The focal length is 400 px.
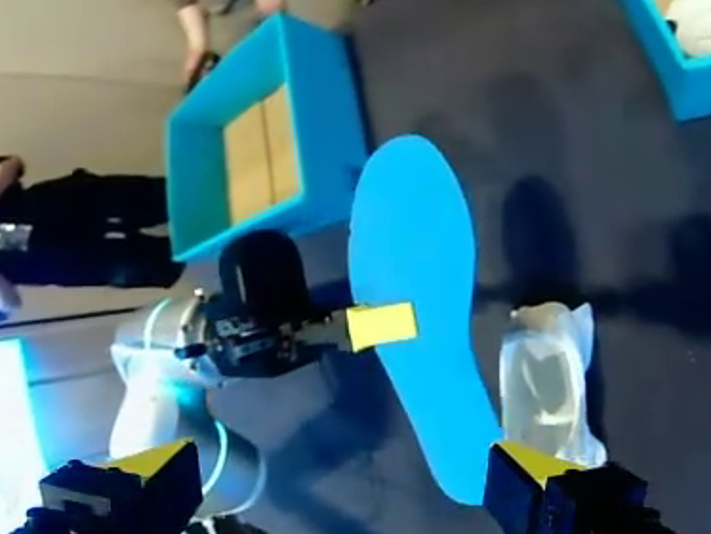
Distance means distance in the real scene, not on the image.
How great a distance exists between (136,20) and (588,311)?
7.948 ft

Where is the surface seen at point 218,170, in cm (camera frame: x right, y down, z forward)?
(-28.5, -20.6, 79.4)

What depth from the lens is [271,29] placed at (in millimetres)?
518

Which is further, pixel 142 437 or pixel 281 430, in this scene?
pixel 281 430

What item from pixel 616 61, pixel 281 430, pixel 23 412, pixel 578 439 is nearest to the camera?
pixel 578 439

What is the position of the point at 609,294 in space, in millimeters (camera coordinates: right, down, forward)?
(274, 24, 372)

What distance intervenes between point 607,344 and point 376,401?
13.59 inches

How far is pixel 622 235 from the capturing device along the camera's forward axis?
361 mm

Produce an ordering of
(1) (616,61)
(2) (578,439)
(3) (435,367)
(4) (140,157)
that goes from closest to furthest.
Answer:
(3) (435,367) → (2) (578,439) → (1) (616,61) → (4) (140,157)

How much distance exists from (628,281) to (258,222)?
45.8 centimetres

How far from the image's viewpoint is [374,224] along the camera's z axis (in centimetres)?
26.6

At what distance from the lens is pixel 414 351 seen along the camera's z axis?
9.73 inches

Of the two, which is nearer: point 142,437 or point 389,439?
point 142,437

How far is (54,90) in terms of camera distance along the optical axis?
1.673 meters

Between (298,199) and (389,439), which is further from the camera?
(389,439)

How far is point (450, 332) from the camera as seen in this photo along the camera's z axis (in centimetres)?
23.4

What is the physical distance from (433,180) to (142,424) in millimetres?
333

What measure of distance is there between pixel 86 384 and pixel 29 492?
596 millimetres

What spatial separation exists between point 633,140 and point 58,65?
2.606 meters

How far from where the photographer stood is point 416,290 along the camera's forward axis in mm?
246

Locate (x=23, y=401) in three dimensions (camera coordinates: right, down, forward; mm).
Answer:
(-1398, 531, 1191)

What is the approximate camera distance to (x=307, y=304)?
326 mm

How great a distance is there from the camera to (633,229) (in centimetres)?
35.2
